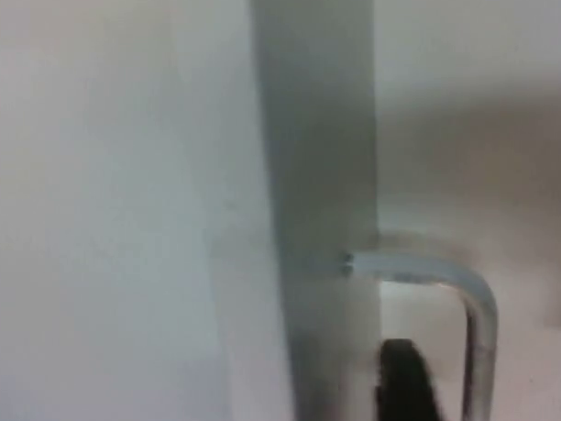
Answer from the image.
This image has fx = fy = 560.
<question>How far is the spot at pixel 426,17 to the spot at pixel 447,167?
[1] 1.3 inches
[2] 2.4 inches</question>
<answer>[1] 1.3 inches</answer>
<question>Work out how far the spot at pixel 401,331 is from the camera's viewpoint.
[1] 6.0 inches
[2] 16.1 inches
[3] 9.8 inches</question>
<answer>[1] 6.0 inches</answer>
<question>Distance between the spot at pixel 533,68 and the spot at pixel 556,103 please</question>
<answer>0.3 inches</answer>
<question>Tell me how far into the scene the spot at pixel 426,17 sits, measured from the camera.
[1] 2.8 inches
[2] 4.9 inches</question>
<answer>[2] 4.9 inches</answer>
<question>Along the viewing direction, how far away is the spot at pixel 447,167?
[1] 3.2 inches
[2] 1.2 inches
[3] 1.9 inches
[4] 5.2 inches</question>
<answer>[4] 5.2 inches</answer>
